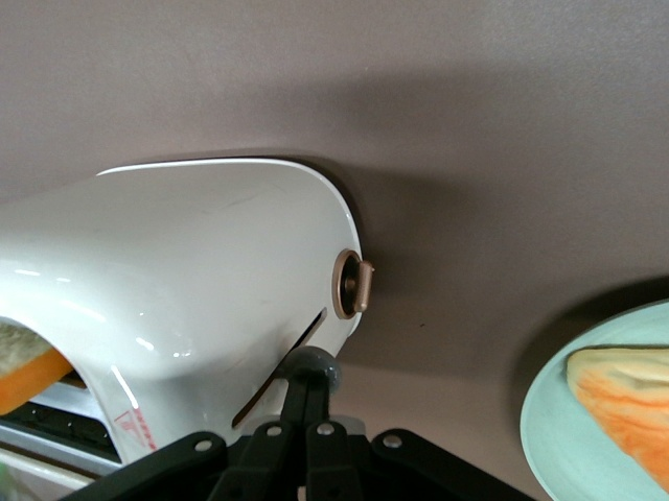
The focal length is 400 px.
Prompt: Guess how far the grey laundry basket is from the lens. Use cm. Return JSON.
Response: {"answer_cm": null}

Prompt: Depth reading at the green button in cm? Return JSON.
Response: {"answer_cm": null}

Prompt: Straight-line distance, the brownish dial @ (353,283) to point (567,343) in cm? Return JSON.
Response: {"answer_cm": 12}

